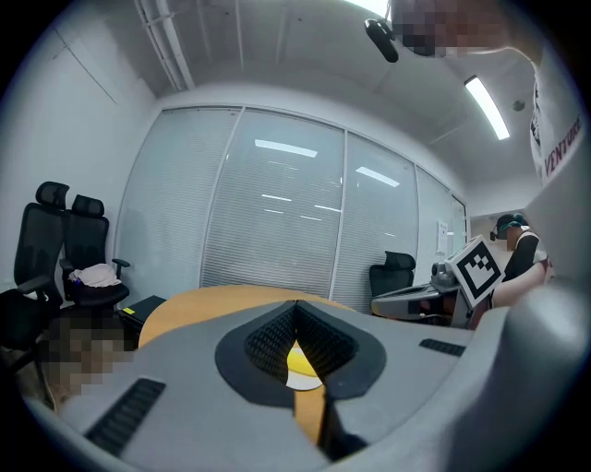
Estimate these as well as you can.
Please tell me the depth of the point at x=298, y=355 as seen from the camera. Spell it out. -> Thirty centimetres
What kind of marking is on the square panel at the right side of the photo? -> It has a blocky black-and-white marker pattern, like a fiducial tag.
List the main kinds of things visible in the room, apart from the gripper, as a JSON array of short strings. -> ["office chairs", "round wooden table", "glass partition with blinds", "ceiling lights", "people", "square marker panel", "pale cloth-like item on a chair"]
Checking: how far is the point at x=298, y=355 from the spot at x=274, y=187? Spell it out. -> One hundred eight centimetres
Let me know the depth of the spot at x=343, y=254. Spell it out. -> One hundred sixteen centimetres
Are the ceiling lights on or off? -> The ceiling lights are on.
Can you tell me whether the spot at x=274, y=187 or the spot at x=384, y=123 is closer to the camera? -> The spot at x=274, y=187
